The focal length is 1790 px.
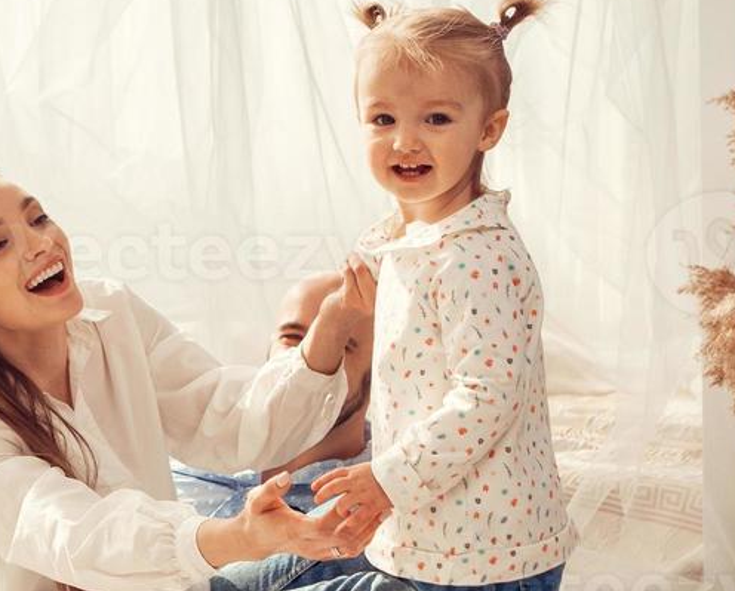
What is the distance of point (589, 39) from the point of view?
7.54ft

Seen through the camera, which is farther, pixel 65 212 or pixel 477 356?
pixel 65 212

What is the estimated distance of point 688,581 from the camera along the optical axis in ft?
7.16

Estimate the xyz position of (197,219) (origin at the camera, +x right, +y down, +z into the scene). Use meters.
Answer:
(-0.24, -0.11, 2.55)

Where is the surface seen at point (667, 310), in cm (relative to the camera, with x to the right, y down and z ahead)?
(37, 2, 222)

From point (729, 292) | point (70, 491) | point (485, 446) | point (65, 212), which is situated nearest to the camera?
point (485, 446)

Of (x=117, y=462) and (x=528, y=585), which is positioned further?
(x=117, y=462)

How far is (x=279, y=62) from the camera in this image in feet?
8.33

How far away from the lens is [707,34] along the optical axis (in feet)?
7.06

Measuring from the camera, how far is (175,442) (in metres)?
2.00

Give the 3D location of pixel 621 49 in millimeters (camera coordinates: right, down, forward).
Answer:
(317, -309, 2275)

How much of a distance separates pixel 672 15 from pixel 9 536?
1.08 meters

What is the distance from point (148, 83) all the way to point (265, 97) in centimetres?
21

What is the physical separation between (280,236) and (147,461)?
0.66 m

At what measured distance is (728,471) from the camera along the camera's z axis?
2.14m

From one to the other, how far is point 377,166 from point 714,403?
783 millimetres

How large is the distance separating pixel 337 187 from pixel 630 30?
46 cm

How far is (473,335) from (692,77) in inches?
37.8

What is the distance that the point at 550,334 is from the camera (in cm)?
269

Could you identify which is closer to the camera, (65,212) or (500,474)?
(500,474)

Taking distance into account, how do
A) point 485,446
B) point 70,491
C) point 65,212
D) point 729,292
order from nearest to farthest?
point 485,446 → point 70,491 → point 729,292 → point 65,212

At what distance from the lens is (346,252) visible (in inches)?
96.9

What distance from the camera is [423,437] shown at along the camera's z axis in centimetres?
141
